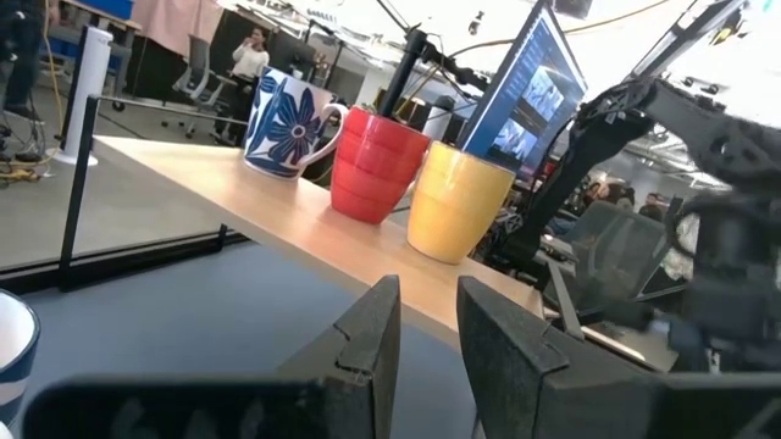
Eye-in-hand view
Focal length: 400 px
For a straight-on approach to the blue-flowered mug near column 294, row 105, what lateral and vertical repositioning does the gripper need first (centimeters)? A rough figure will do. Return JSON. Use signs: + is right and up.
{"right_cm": -12, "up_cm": 3}
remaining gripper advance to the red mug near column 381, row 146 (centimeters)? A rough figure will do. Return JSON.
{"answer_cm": 29}
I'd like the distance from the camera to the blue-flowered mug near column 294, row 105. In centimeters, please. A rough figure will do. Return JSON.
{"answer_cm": 42}
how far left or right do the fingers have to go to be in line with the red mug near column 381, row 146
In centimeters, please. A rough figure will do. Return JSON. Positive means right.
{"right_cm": -2}
